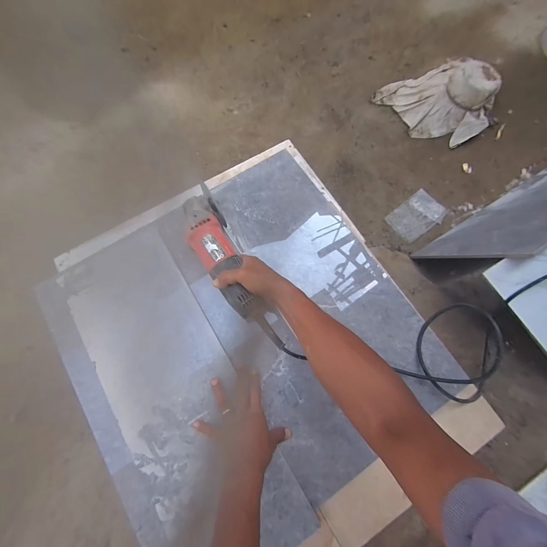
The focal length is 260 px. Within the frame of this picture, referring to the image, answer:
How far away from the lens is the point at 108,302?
49.8 centimetres

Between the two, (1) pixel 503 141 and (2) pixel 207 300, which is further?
(1) pixel 503 141

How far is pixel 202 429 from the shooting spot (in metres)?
0.441

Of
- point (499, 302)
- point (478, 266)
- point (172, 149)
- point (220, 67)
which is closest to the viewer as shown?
point (499, 302)

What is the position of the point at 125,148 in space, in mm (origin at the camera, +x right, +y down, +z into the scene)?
(-488, -410, 866)

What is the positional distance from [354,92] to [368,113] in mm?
99

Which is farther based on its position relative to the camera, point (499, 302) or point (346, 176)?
point (346, 176)

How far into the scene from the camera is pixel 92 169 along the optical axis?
0.839 m

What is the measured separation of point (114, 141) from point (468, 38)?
136.4cm

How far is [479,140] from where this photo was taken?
89.7cm

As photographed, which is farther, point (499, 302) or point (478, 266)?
point (478, 266)

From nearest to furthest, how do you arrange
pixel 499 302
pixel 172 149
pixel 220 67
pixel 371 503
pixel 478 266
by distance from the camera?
pixel 371 503, pixel 499 302, pixel 478 266, pixel 172 149, pixel 220 67

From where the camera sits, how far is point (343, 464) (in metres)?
0.439

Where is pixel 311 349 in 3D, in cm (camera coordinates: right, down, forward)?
(5.3, 10.5, 36.4)

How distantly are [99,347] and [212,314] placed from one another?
0.686ft

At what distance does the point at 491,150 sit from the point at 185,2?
1296 millimetres

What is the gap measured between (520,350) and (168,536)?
2.329ft

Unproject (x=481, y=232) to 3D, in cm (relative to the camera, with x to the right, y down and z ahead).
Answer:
(53.6, -10.5, 67.8)

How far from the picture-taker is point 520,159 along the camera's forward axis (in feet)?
2.940

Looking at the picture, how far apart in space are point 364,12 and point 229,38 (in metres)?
0.552

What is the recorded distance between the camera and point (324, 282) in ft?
1.712

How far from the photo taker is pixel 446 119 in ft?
2.851

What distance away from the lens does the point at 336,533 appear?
0.417 m
